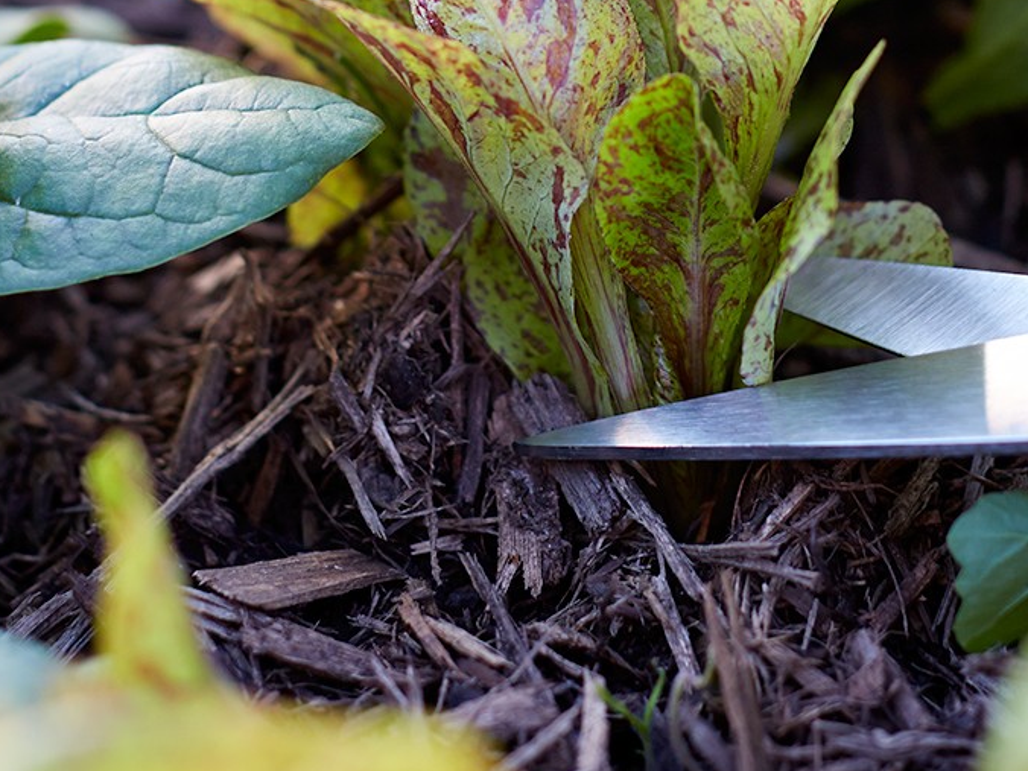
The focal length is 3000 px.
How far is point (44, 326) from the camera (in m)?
0.46
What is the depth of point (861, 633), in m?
0.39
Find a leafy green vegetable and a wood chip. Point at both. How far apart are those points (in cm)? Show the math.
Leafy green vegetable: pixel (67, 166), depth: about 39.8 cm
Wood chip: pixel (297, 578), depth: about 40.3 cm
Gap in the image plane: about 6.3 cm
Depth gap = 40.3 - 39.8 = 0.5 cm
Total distance = sqrt(gap in the image plane^2 + depth gap^2) = sqrt(6.3^2 + 0.5^2) = 6.3 cm
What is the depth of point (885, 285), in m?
0.40
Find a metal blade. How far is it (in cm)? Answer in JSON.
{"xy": [879, 409], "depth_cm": 38.2}
